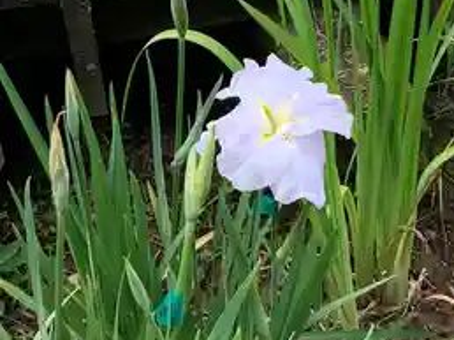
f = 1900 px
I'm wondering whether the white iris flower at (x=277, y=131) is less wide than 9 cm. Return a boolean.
false
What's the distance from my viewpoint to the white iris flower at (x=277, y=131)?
Depth: 174.3 cm.
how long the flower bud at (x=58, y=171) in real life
It comes to about 8.0 cm.
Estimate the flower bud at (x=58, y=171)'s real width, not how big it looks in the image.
That'd be about 1.6 cm.
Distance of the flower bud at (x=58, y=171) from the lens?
The depth is 168.6 cm.
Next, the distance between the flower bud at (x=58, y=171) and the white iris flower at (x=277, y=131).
Estimated: 20.4 cm.
